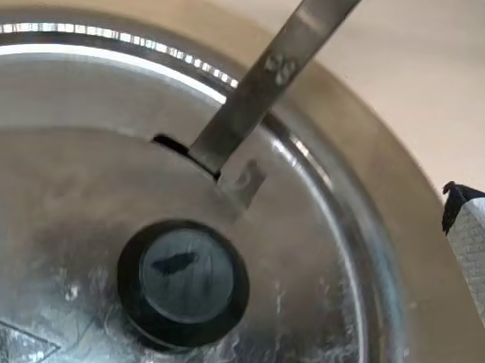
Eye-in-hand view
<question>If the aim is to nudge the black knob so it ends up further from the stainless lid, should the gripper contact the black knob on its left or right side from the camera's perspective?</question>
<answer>left</answer>
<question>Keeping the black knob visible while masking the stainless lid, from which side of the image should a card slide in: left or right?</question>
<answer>left</answer>
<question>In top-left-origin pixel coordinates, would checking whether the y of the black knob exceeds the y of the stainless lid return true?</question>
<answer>yes</answer>
